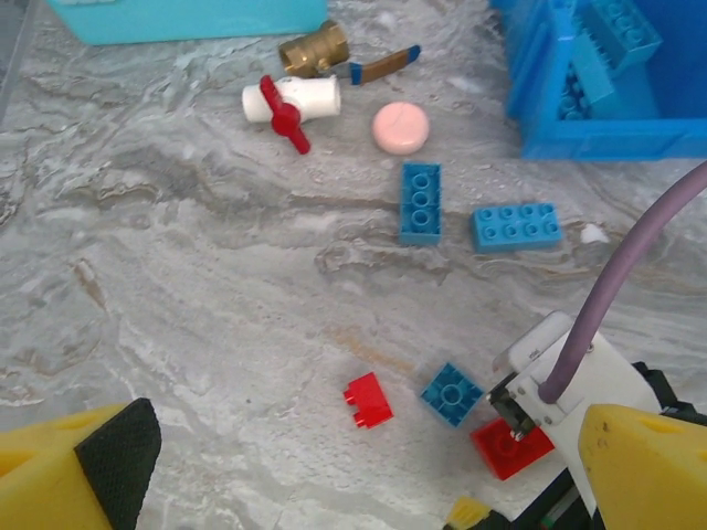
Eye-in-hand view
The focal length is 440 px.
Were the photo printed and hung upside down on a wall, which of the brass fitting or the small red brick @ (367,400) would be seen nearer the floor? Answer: the brass fitting
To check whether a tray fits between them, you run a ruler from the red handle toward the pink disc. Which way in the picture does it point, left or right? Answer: right
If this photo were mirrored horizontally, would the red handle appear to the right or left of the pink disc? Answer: right
